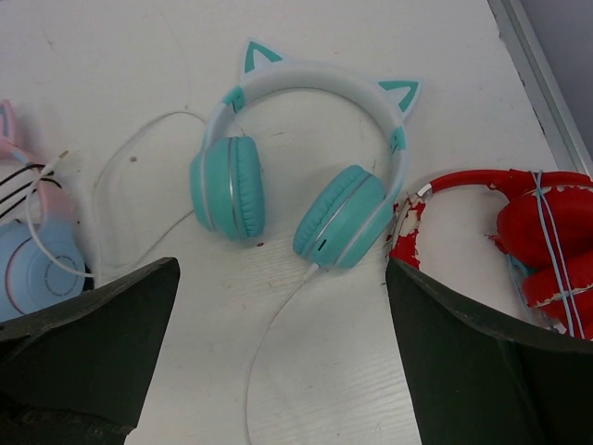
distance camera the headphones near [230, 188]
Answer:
26.4 centimeters from the camera.
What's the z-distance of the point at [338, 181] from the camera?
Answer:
Somewhere near 27.1 centimeters.
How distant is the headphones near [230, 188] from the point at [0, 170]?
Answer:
25.9 centimeters
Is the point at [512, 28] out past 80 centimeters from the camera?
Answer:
nope
